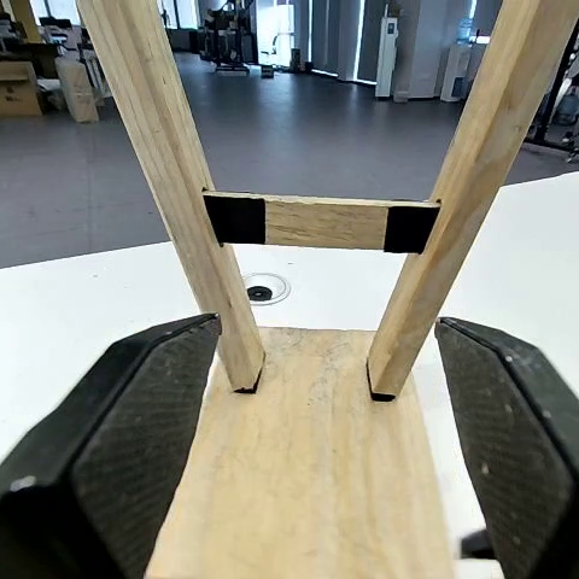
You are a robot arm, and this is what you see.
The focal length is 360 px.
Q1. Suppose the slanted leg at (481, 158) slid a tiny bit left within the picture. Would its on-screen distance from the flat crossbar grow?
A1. no

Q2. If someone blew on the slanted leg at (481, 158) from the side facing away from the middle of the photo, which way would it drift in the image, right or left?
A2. left

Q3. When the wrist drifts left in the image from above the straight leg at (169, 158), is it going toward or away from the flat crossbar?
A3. away from

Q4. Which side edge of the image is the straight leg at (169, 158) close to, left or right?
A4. left

